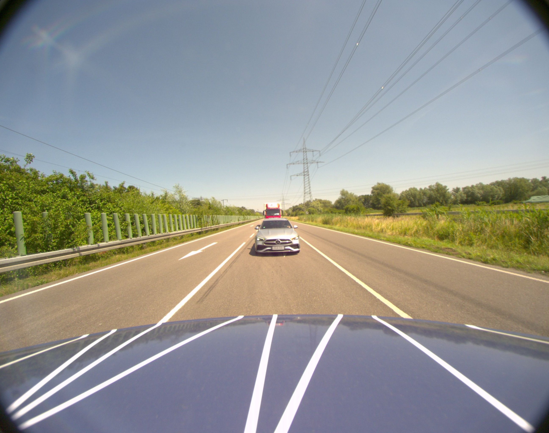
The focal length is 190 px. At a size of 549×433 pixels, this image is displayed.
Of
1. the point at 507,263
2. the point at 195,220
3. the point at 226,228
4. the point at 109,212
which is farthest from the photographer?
the point at 226,228

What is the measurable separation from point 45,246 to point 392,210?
3120 cm

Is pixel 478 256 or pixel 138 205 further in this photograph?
pixel 138 205

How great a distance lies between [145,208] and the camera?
12.8 metres

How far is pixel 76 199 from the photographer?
1012 cm

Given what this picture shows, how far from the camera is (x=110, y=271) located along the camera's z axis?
21.2 ft

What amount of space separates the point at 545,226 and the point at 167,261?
535 inches

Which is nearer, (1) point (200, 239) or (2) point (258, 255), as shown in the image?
(2) point (258, 255)

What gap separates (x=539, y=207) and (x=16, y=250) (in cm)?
2626

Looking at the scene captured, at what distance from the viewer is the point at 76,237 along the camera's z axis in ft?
21.0

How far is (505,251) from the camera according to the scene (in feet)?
22.2

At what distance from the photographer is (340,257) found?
24.4 feet

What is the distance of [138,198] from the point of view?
51.2 ft

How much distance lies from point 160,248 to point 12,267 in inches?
236

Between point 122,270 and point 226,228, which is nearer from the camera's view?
point 122,270

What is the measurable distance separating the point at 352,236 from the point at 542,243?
801cm

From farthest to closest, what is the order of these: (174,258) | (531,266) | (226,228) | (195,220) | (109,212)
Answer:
(226,228), (195,220), (109,212), (174,258), (531,266)

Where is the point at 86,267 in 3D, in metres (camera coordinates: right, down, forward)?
(-6.79, 1.75, 6.93)

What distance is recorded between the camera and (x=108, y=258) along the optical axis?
812cm

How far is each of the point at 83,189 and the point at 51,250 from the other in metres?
6.55

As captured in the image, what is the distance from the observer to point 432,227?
35.9 ft

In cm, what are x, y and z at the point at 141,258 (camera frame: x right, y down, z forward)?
(-611, 180, 881)

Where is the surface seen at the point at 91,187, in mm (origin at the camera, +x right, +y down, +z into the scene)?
(-10429, -1778, 10914)
